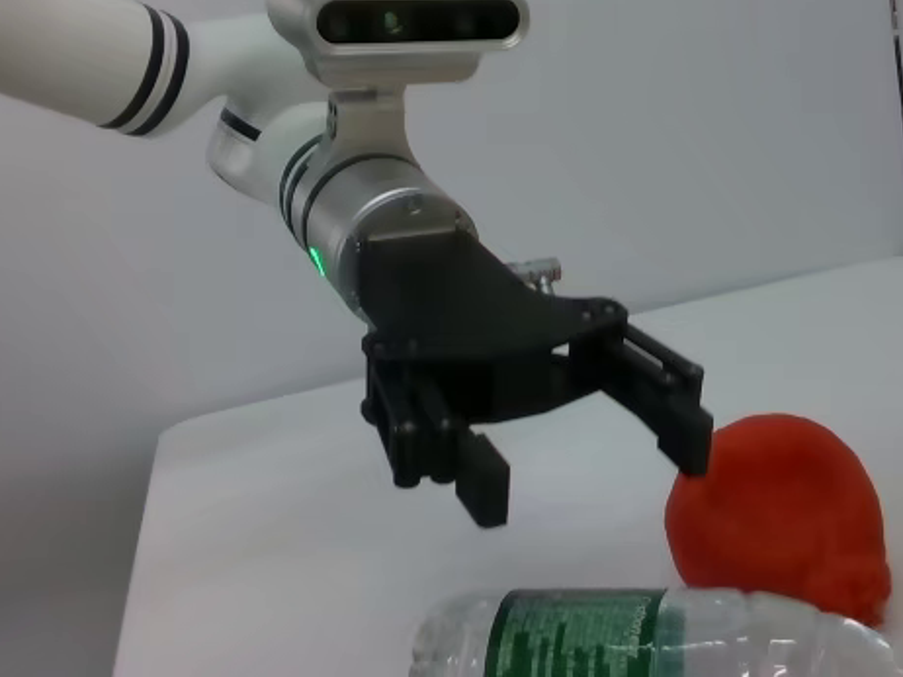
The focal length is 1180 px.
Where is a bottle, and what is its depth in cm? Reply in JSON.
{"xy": [591, 632], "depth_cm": 36.8}
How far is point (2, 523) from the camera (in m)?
0.841
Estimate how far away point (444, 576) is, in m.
0.542
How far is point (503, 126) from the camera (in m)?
0.894
